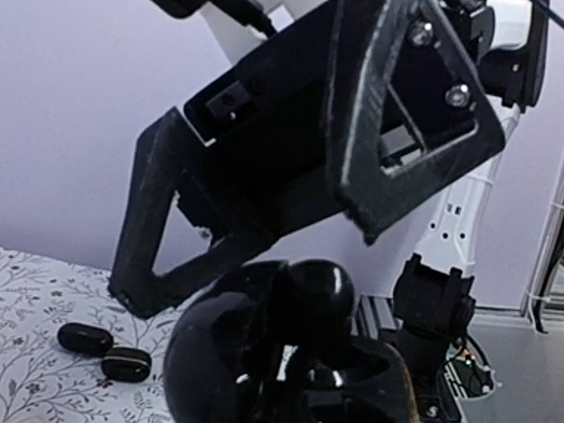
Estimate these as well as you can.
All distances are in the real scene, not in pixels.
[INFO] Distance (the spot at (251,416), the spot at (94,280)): 674 mm.
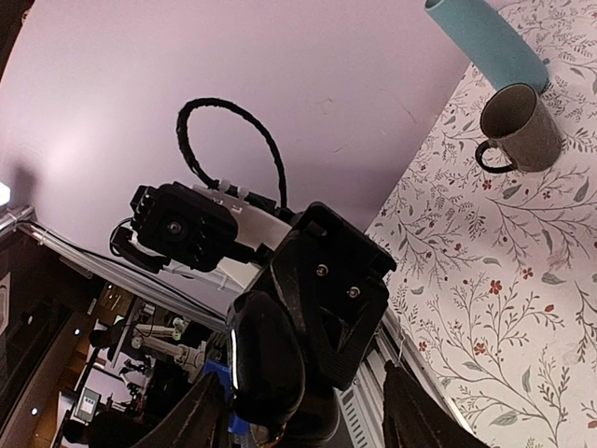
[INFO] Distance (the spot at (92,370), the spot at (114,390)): 393 mm.
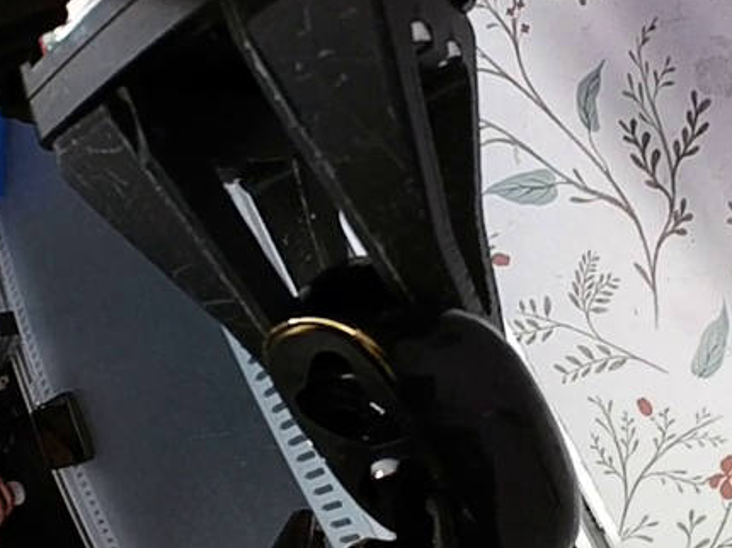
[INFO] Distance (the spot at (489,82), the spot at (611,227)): 80 mm.
